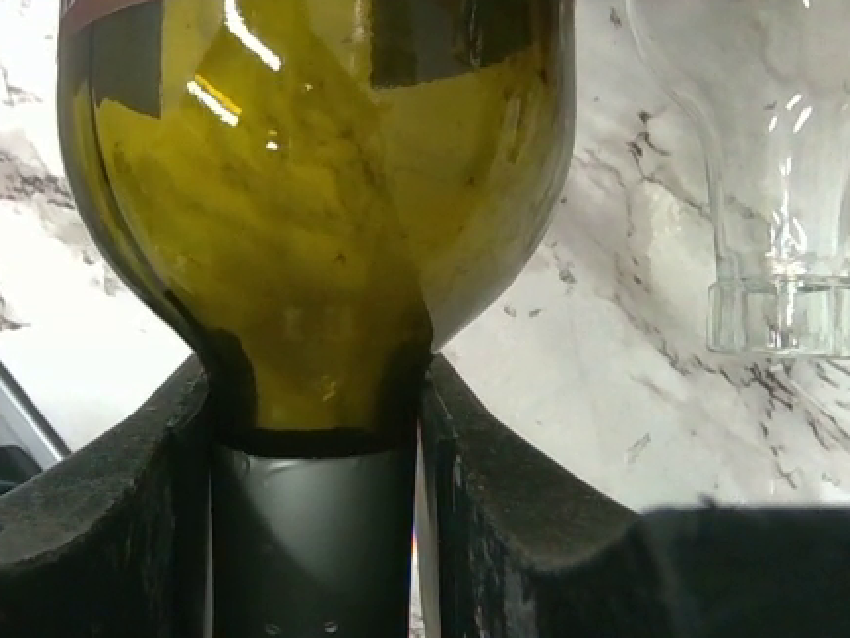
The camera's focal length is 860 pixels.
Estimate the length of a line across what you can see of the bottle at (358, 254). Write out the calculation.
True size ~ 5.9 cm
Opposite edges: (107, 254), (528, 254)
Apparent size = 528 - 107 = 421 px
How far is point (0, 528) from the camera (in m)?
0.074
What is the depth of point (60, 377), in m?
0.325
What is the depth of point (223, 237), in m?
0.108
